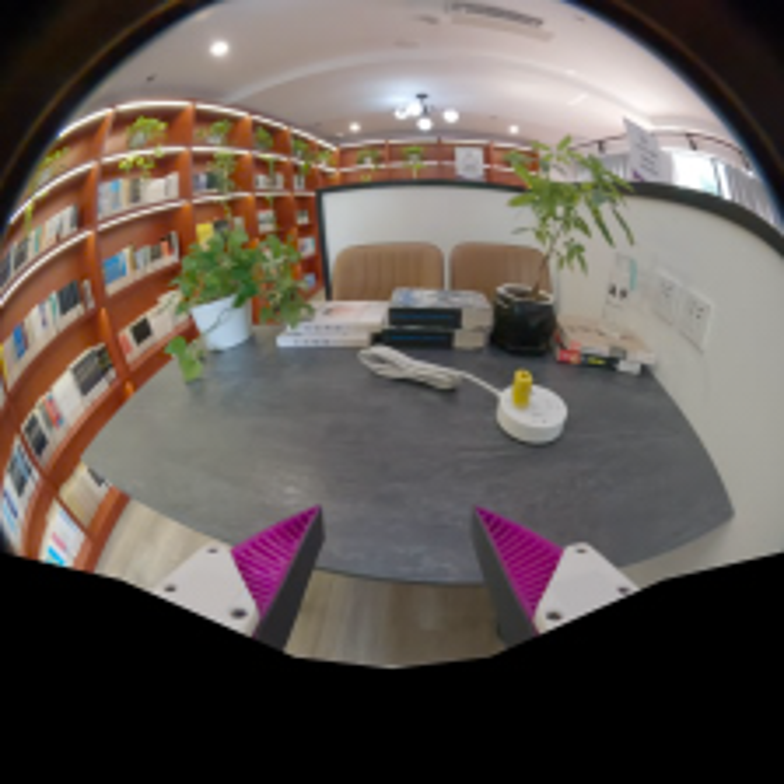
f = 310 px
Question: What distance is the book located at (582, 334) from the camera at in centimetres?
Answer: 55.0

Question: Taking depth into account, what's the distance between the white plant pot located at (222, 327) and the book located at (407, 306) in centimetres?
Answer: 45.2

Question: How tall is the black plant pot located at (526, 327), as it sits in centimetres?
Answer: 11.5

